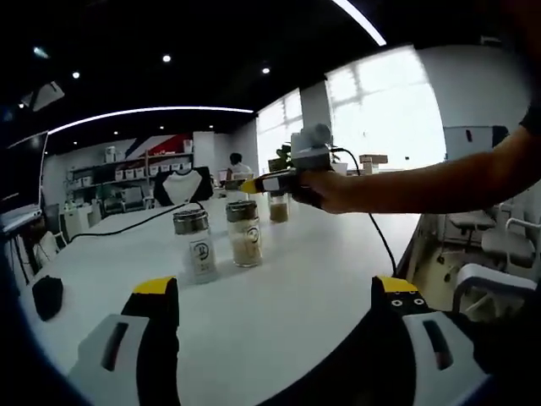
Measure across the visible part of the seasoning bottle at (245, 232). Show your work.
Physical span ≈ 4.2 cm
Opposite edges: (229, 235), (259, 231)
Span in pixels = √((259 − 229)² + (235 − 231)²) = 30 px
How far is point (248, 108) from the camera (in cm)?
387.7
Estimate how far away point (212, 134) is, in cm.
498.4
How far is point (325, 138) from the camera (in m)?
0.26
